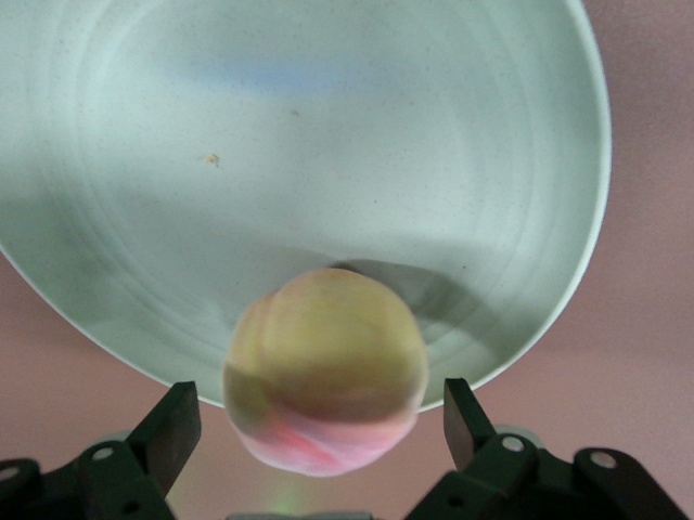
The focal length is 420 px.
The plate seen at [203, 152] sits 15.9cm from the camera.
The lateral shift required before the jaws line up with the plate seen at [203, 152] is 4.5cm left.
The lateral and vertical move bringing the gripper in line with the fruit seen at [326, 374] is 0.3cm right and 2.7cm up.
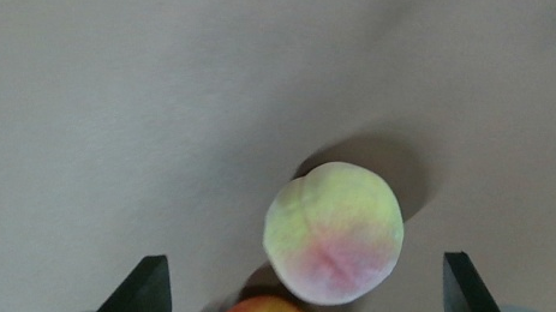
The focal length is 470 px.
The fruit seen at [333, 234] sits 23.6cm from the camera.
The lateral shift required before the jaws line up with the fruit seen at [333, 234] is 0.9cm right.
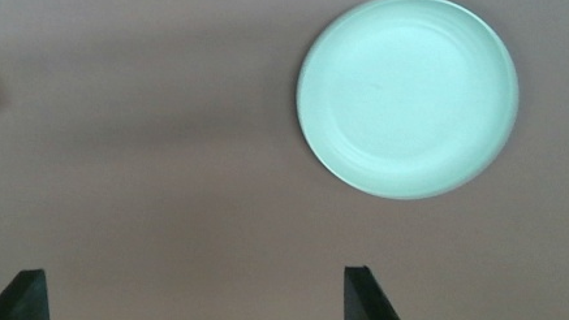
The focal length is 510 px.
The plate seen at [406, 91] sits 55.7cm from the camera.
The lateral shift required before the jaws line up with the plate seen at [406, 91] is 21.1cm right.
